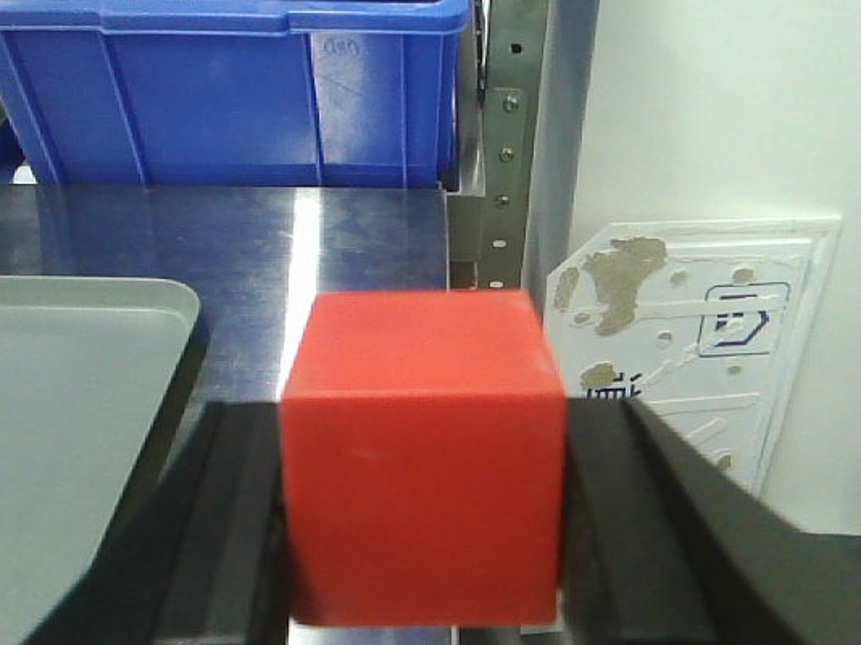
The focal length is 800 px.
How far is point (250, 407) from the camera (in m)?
0.110
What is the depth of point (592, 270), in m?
0.871
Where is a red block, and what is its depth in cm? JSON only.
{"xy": [424, 410], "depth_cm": 9.0}
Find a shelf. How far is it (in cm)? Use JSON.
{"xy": [513, 55], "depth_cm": 67.6}
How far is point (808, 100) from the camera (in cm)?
78.2
